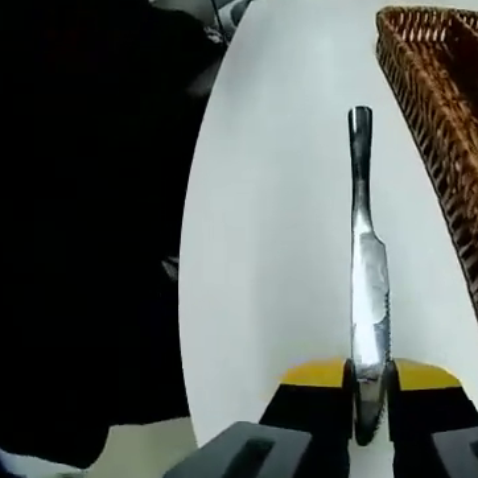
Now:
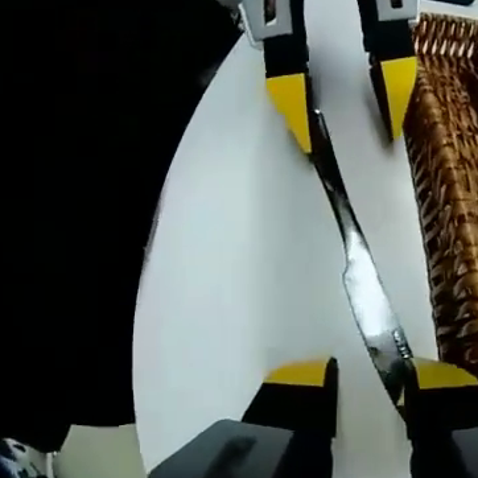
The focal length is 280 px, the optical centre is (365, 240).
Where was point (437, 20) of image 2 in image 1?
[412, 11]
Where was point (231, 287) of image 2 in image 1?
[278, 244]
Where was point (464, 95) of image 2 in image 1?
[443, 72]
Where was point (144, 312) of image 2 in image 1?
[189, 288]
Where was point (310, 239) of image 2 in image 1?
[342, 194]
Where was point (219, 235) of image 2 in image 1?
[258, 205]
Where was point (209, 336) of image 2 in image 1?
[262, 291]
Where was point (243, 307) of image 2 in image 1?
[292, 258]
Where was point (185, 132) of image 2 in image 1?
[200, 129]
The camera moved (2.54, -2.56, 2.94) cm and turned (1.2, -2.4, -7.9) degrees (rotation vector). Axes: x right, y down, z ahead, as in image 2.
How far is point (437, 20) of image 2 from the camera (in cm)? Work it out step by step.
Same point in image 1: (412, 11)
Lens distortion: too large to triangulate
Estimated depth ≈ 18.3 cm
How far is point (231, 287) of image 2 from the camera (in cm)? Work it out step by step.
Same point in image 1: (278, 244)
Lens distortion: too large to triangulate
Estimated depth ≈ 13.5 cm
